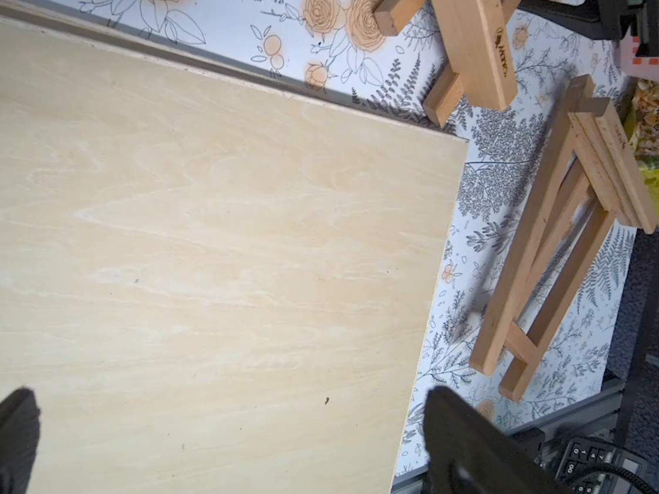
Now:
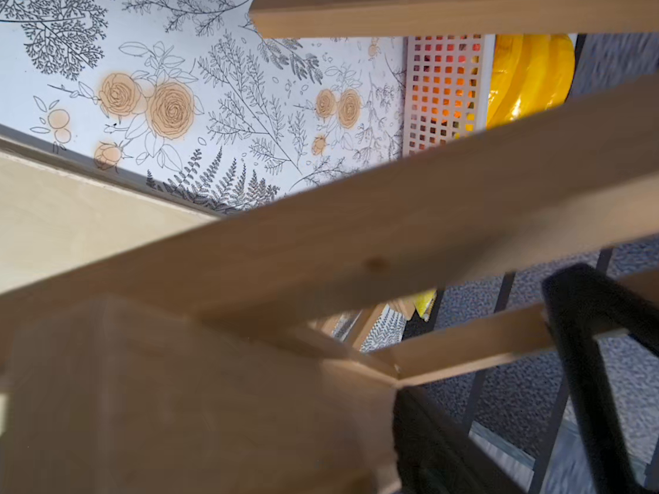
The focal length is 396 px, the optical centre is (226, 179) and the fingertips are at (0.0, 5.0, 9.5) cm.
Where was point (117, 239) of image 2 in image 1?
[337, 157]
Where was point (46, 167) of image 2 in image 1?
[274, 90]
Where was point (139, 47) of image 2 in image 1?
out of view
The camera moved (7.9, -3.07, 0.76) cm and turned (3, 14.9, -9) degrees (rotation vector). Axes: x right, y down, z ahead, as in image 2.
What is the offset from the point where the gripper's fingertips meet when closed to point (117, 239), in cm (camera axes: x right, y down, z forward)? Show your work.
Match in image 1: (337, 157)
Lens distortion: small
With the camera's turn undone = (337, 157) rotated by (-3, -14.9, 9) degrees = (232, 187)
Disparity in x = 232 - 117 = 115 px
Pixels from centre = 232 - 226 = 6 px
Depth = (focal length * move right - pixels from centre * move ahead) / disparity = (396 * 7.9 - 6 * 0.76) / 115 = (3128.4 - 4.56) / 115 = 3123.84 / 115 = 27.2 cm
Right of the camera ~ -7.5 cm
Down from the camera ~ 3.8 cm
From the fingertips = (right, down, depth) - fingertips = (-7.5, 3.8, 27.2) - (0.0, 5.0, 9.5) = (-7.5, -1.2, 17.7) cm
Between the fingers? no
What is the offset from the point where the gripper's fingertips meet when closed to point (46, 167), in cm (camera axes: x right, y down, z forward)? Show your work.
Match in image 1: (274, 90)
Lens distortion: small
With the camera's turn undone = (274, 90) rotated by (-3, -14.9, 9) degrees = (182, 112)
Disparity in x = 182 - 46 = 136 px
Pixels from centre = 182 - 226 = -44 px
Depth = (focal length * move right - pixels from centre * move ahead) / disparity = (396 * 7.9 - (-44) * 0.76) / 136 = (3128.4 - (-33.44)) / 136 = 3161.84 / 136 = 23.2 cm
Right of the camera = (x - centre x) * depth / focal length = (46 - 226) * 23.2 / 396 = -10.5 cm
Down from the camera = (y - centre y) * depth / focal length = (167 - 179) * 23.2 / 396 = -0.7 cm
From the fingertips = (right, down, depth) - fingertips = (-10.5, -0.7, 23.2) - (0.0, 5.0, 9.5) = (-10.5, -5.7, 13.7) cm
Between the fingers? no
